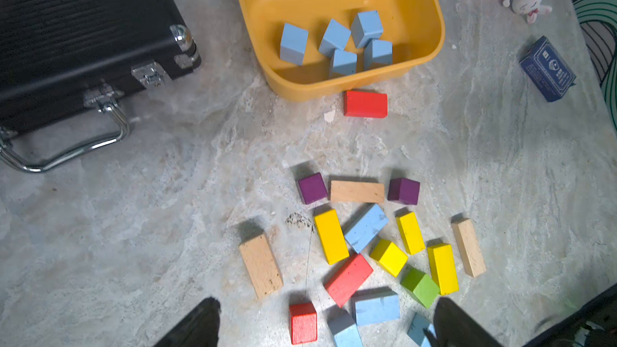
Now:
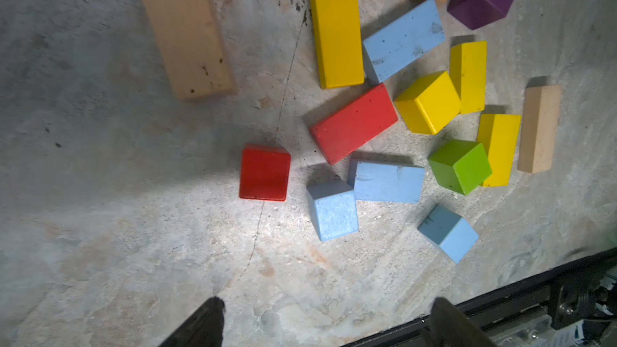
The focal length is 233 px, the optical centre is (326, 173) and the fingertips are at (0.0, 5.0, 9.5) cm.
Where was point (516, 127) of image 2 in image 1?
[451, 250]
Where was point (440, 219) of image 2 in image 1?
[419, 324]
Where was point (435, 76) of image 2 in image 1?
[389, 241]
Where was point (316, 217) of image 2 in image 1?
[336, 345]
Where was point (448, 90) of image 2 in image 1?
[396, 251]
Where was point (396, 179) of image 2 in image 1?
[382, 306]
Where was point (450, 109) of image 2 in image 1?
[402, 258]
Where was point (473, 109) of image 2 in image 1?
[418, 250]
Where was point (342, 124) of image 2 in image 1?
[341, 280]
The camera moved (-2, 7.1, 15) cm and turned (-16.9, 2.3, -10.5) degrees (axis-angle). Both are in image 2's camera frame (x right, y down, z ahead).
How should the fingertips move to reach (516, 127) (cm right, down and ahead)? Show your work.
In image 1: (451, 250)
Lens distortion: small
Corrected for the turn = (451, 250) rotated by (16.9, -2.3, 10.5) degrees = (423, 197)
Parallax in x = 423 - 516 = -93 px
Pixels from centre = 423 - 326 = 97 px
Depth = (focal length * move right - pixels from centre * move ahead) / parallax = (233 * (-2) - 97 * 15) / (-93) = (-466 - 1455) / (-93) = -1921 / (-93) = 20.7 cm
Right of the camera ≈ 16.9 cm
Down from the camera ≈ -3.9 cm
Offset = (right, down, depth) - fingertips = (16.9, -3.9, 20.7) - (0.0, 5.0, 9.5) = (16.9, -8.9, 11.2) cm
Would closing now pinch that exact spot? no
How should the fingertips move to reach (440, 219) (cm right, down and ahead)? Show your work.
In image 1: (419, 324)
Lens distortion: small
Corrected for the turn = (419, 324) rotated by (16.9, -2.3, 10.5) degrees = (378, 250)
Parallax in x = 378 - 440 = -62 px
Pixels from centre = 378 - 326 = 52 px
Depth = (focal length * move right - pixels from centre * move ahead) / parallax = (233 * (-2) - 52 * 15) / (-62) = (-466 - 780) / (-62) = -1246 / (-62) = 20.1 cm
Right of the camera ≈ 9.9 cm
Down from the camera ≈ 3.7 cm
Offset = (right, down, depth) - fingertips = (9.9, 3.7, 20.1) - (0.0, 5.0, 9.5) = (9.9, -1.3, 10.6) cm
Would closing now pinch that exact spot? no
